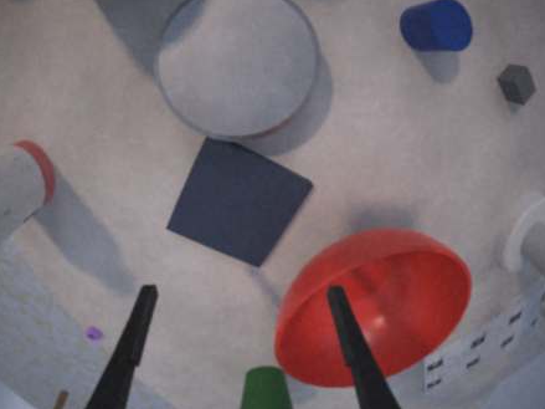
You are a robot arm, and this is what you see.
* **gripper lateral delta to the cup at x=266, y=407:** right: 0.019 m
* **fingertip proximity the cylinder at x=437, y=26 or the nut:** the cylinder
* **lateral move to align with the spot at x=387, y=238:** right: 0.081 m
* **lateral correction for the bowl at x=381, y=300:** right
